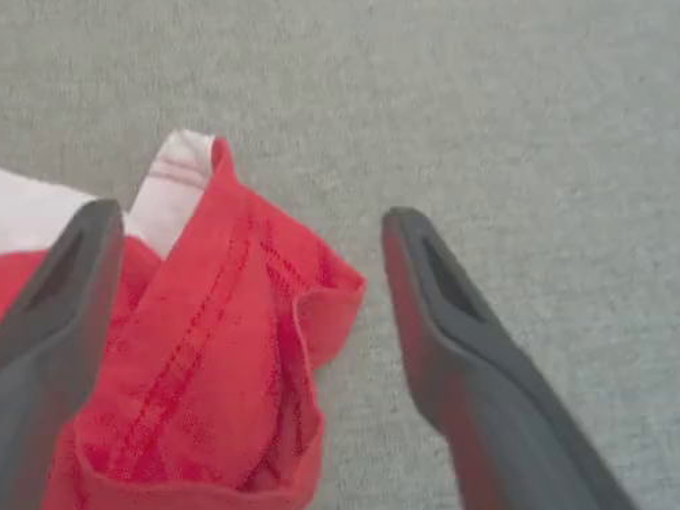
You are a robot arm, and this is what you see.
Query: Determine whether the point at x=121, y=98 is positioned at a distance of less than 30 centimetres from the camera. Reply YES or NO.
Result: YES
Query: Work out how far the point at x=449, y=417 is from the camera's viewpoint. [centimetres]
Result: 8.7 centimetres
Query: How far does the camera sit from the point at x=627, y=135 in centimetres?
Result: 23.7 centimetres
